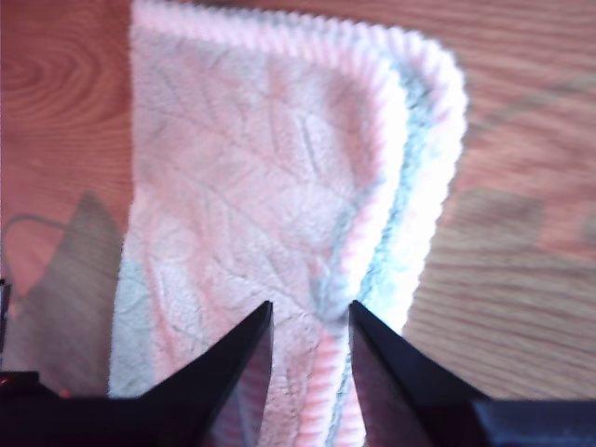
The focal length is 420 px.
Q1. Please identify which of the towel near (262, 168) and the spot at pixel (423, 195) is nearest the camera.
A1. Going with the spot at pixel (423, 195).

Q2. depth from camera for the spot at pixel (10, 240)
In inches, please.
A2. Estimated at 12.0 in.

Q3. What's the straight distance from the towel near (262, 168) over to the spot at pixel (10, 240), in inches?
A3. It's about 9.6 in.

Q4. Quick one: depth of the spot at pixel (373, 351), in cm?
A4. Looks like 9.8 cm.

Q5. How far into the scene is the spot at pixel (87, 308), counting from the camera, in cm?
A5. The depth is 25.3 cm.

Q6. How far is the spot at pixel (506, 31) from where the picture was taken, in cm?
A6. I'd say 11.6 cm.

